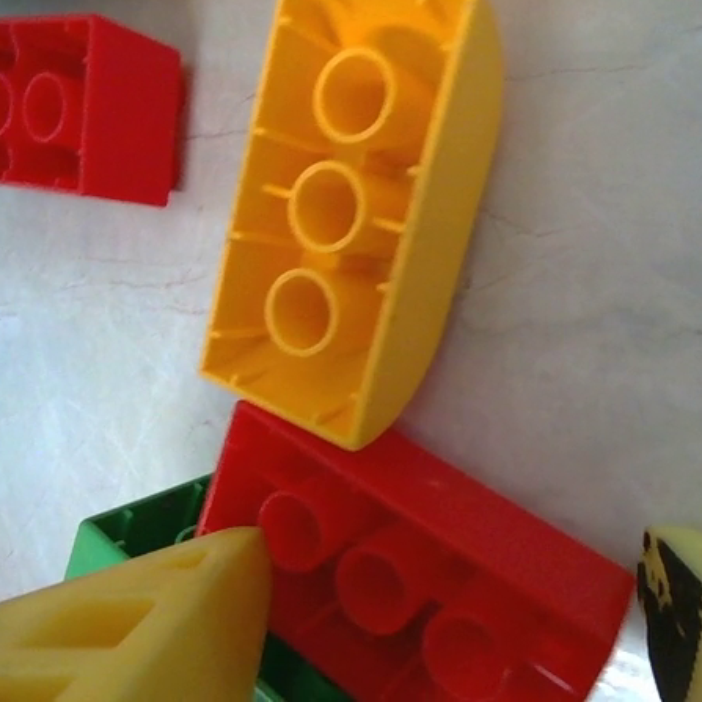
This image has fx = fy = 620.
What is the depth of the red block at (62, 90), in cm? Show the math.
Real span: about 3.1 cm
Edge pixels: (55, 189), (68, 16)
Span in the image = sqrt((68 - 55)^2 + (189 - 16)^2) = 173 px
Distance = focal length * real span / span in the image = 620 * 3.1 / 173 = 11.1 cm
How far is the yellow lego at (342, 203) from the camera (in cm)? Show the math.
Real span: about 3.5 cm
Edge pixels: (240, 182), (469, 229)
Span in the image = sqrt((469 - 240)^2 + (229 - 182)^2) = 234 px
Distance = focal length * real span / span in the image = 620 * 3.5 / 234 = 9.3 cm
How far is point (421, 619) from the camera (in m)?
0.093
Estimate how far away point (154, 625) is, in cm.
6.3
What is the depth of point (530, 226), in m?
0.099
